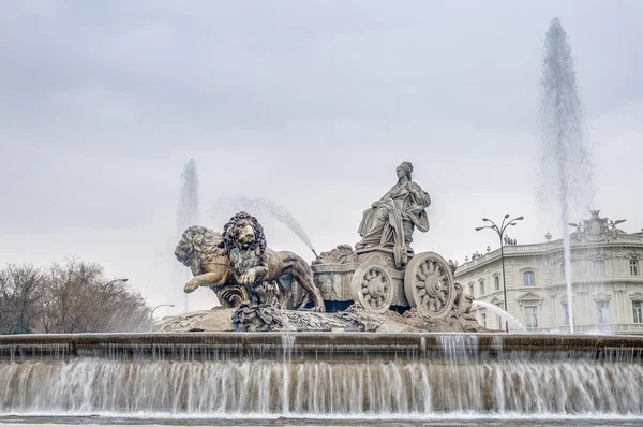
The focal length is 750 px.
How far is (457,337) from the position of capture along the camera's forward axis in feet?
35.8

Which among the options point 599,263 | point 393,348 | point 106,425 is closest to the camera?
point 106,425

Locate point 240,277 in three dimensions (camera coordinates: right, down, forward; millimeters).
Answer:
(-1537, 1211, 14242)

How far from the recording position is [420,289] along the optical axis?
55.8ft

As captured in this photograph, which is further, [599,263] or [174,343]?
[599,263]

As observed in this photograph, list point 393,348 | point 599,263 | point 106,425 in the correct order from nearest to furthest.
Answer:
point 106,425 < point 393,348 < point 599,263

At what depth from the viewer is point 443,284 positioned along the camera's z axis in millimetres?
17500

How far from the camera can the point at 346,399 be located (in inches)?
415

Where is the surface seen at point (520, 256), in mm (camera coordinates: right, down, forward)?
(19550, 4268, 73750)

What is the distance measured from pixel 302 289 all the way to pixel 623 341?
6898mm

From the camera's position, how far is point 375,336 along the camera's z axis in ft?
35.2

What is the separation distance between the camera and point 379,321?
15445 mm

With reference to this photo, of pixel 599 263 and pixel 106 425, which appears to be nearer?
pixel 106 425

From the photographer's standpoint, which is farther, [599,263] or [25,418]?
[599,263]

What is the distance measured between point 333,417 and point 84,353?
386 centimetres

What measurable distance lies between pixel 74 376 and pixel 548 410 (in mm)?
6867

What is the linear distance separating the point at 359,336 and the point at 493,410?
2164 millimetres

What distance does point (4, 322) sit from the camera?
2025 inches

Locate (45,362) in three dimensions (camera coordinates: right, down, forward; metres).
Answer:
(-4.15, 2.23, 11.27)

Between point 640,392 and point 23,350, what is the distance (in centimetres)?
920

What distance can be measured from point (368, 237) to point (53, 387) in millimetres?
8267

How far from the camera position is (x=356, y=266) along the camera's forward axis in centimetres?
1628

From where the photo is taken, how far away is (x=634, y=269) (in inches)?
2689
